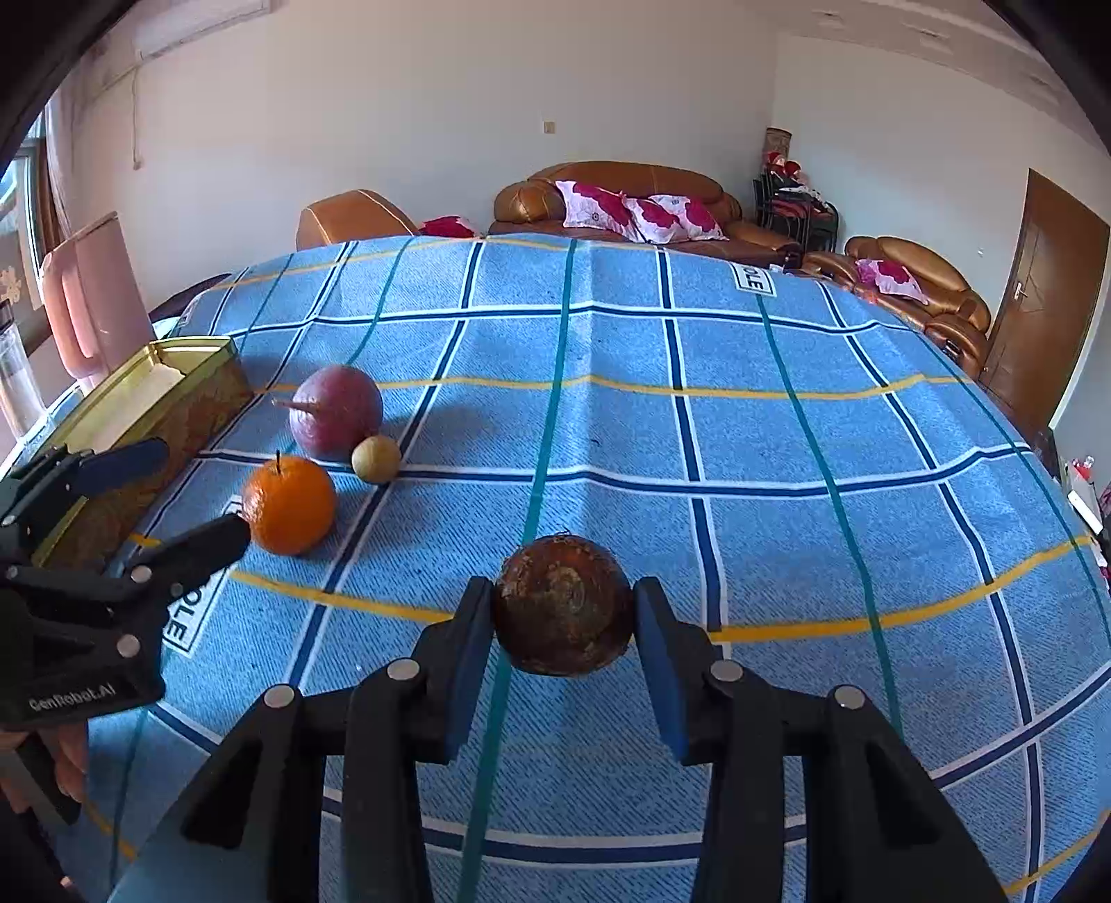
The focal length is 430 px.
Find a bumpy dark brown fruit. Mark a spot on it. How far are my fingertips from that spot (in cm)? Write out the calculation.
Where the fingertips would meet: pixel (564, 595), depth: about 12.9 cm
Bumpy dark brown fruit: pixel (564, 597), depth: about 10.8 cm
Forward = object depth - fingertip depth = 10.8 - 12.9 = -2.1 cm
Right of the fingertips: about 0.0 cm
Down from the fingertips: about -0.6 cm
Total distance = sqrt(forward^2 + right^2 + down^2) = sqrt((-2.1)^2 + 0.0^2 + (-0.6)^2) = 2.2 cm
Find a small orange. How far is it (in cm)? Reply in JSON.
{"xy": [291, 493], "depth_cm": 15.2}
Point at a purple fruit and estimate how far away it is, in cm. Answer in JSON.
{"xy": [337, 406], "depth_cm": 18.3}
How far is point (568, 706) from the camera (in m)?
0.125
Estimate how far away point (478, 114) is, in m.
1.804
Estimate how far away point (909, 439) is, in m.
0.195
